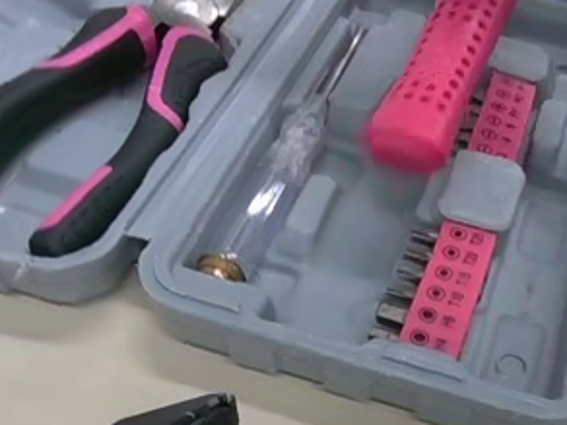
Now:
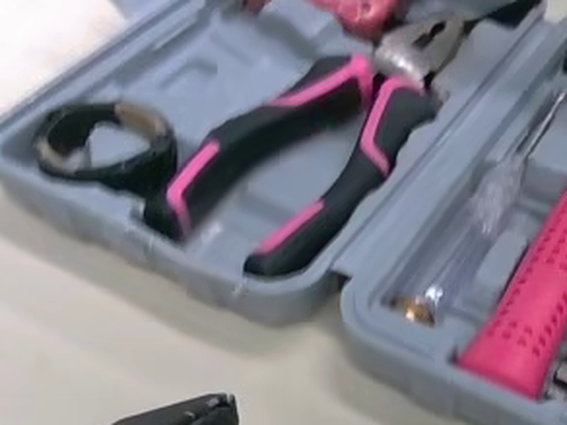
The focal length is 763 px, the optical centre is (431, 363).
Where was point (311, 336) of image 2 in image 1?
[117, 310]
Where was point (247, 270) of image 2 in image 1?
[33, 249]
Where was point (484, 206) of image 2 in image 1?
[287, 153]
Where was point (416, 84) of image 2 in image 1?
[204, 32]
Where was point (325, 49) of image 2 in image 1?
[99, 3]
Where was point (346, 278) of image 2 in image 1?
[144, 244]
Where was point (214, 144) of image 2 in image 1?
out of view
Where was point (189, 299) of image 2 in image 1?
out of view
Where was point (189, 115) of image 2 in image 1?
out of view
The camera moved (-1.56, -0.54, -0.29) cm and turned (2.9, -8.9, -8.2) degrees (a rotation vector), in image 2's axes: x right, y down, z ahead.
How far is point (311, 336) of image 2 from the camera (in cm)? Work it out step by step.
In image 1: (117, 310)
Lens distortion: small
Corrected for the turn = (117, 310) rotated by (-2.9, 8.9, 8.2) degrees = (256, 317)
Disparity in x = 256 − 311 = -55 px
Pixels from centre = 256 − 431 = -175 px
Depth = (focal length × move right − pixels from centre × move ahead) / disparity = (763 × (-1.56) − (-175) × (-0.29)) / (-55) = (-1190.28 − 50.75) / (-55) = -1241.03 / (-55) = 22.6 cm
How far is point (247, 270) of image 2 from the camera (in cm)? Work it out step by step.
In image 1: (33, 249)
Lens distortion: small
Corrected for the turn = (33, 249) rotated by (-2.9, 8.9, 8.2) degrees = (191, 251)
Disparity in x = 191 − 247 = -56 px
Pixels from centre = 191 − 431 = -240 px
Depth = (focal length × move right − pixels from centre × move ahead) / disparity = (763 × (-1.56) − (-240) × (-0.29)) / (-56) = (-1190.28 − 69.6) / (-56) = -1259.88 / (-56) = 22.5 cm
